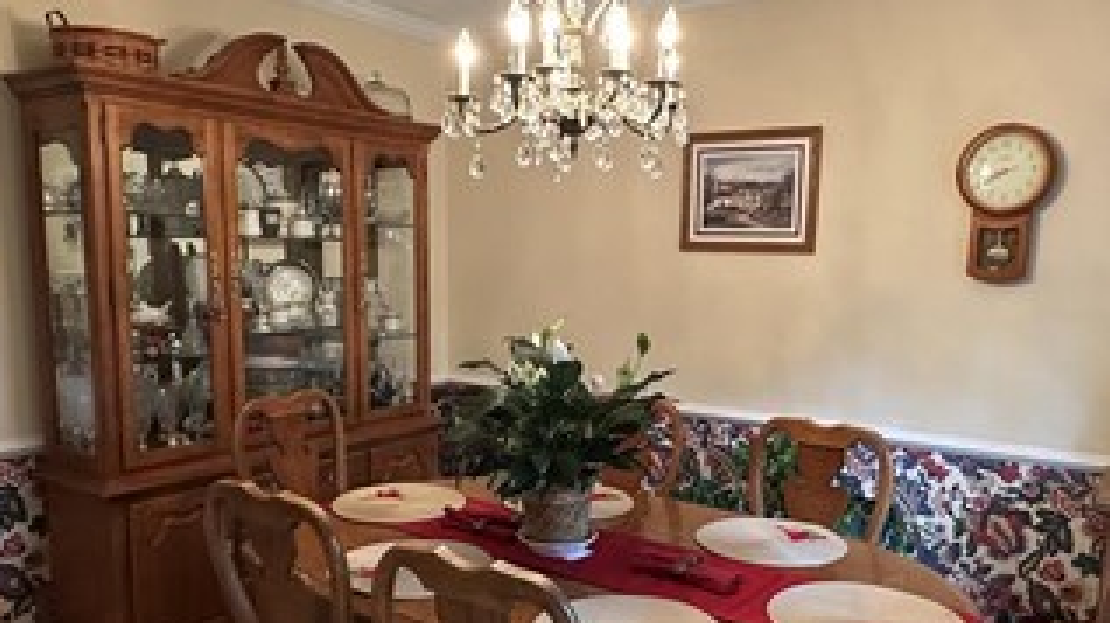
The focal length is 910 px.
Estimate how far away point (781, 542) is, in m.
2.22
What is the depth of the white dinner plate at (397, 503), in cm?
244.8
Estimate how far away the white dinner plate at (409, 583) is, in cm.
191.5
